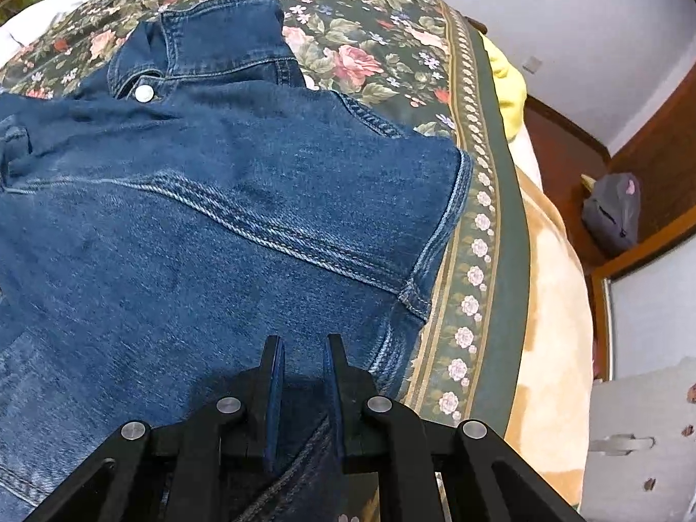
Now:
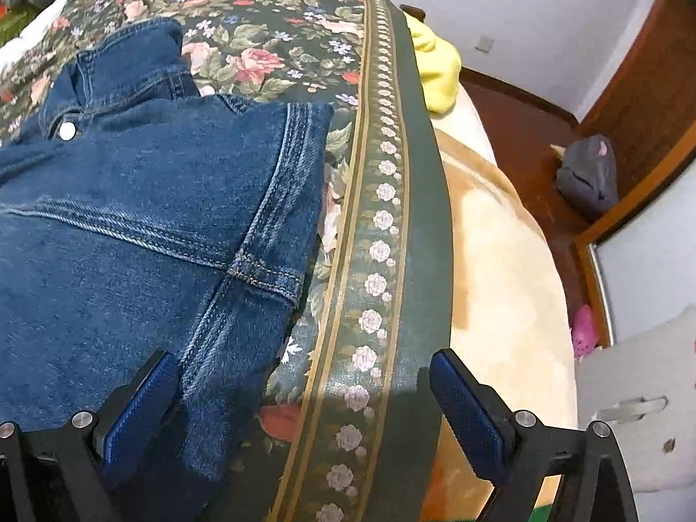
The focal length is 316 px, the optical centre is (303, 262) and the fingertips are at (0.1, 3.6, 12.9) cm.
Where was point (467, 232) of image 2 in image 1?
[539, 268]
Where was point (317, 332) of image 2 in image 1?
[420, 342]
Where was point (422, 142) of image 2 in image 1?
[507, 177]
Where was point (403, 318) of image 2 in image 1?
[490, 338]
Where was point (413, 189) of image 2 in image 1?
[502, 222]
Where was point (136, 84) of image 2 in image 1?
[236, 59]
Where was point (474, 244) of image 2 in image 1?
[543, 279]
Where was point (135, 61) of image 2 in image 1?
[234, 34]
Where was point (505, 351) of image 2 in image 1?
[556, 376]
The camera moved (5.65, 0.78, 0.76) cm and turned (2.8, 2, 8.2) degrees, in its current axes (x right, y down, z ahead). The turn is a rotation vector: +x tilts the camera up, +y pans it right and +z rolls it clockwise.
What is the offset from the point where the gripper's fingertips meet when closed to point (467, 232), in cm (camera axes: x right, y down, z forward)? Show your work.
Match in image 1: (539, 268)
Lens distortion: too large to triangulate
Estimated depth ~ 16.6 cm
Right of the camera ~ 9.6 cm
Down from the camera ~ -1.7 cm
Offset = (right, down, depth) - fingertips = (9.6, -1.7, 16.6) - (0.1, 3.6, 12.9) = (9.5, -5.3, 3.7) cm
Between the fingers? no
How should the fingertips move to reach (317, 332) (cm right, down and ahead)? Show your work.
Match in image 1: (420, 342)
Lens distortion: too large to triangulate
Estimated depth ~ 14.9 cm
Right of the camera = (x - centre x) * depth / focal length = (317 - 303) * 14.9 / 316 = 0.7 cm
Down from the camera = (y - centre y) * depth / focal length = (332 - 262) * 14.9 / 316 = 3.3 cm
Offset = (right, down, depth) - fingertips = (0.7, 3.3, 14.9) - (0.1, 3.6, 12.9) = (0.6, -0.3, 2.0) cm
Between the fingers? no
